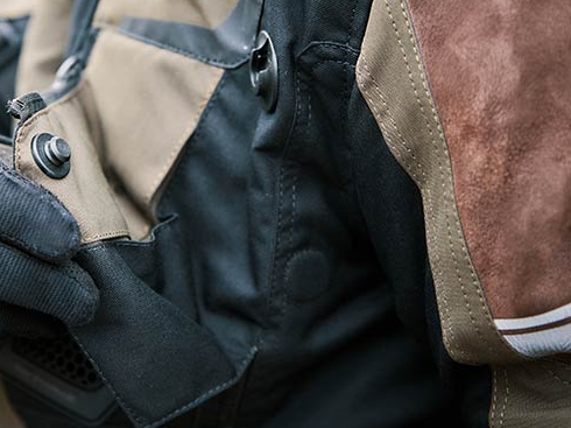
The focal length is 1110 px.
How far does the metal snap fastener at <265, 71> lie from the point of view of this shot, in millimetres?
approximately 470 mm
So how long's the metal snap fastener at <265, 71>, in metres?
approximately 0.034 m
